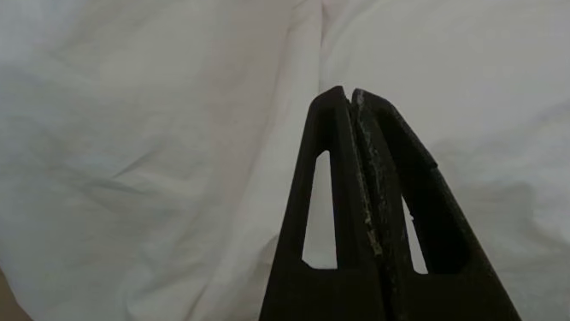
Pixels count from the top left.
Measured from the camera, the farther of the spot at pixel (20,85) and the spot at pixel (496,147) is the spot at pixel (496,147).
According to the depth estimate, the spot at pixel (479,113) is 12.0 inches from the camera.
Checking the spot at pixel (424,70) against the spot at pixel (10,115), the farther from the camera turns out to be the spot at pixel (424,70).
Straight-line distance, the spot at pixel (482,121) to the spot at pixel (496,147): 0.7 inches.
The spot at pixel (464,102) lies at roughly 12.1 inches from the camera.
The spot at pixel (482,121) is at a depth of 12.0 inches.
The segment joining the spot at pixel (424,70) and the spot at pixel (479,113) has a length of 1.6 inches.
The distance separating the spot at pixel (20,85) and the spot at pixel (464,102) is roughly 8.8 inches.
